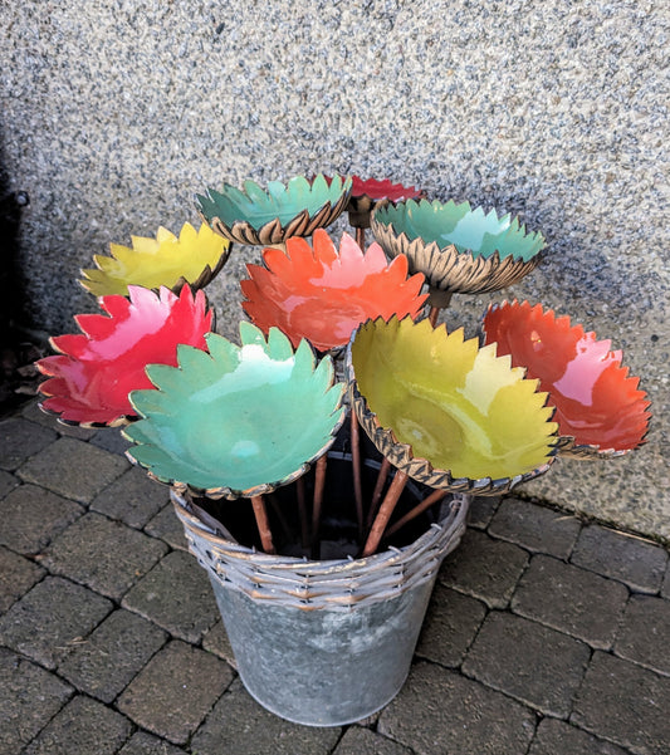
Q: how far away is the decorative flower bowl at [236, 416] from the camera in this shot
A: 96.4 centimeters.
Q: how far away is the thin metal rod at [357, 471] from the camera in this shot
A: 109.8 centimeters.
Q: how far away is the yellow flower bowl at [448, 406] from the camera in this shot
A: 96.9 centimeters.
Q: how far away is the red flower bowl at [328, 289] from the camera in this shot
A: 104.9 centimeters.
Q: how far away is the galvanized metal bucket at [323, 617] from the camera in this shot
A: 99.7 centimeters.
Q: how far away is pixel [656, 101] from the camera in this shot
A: 112.5 centimeters.
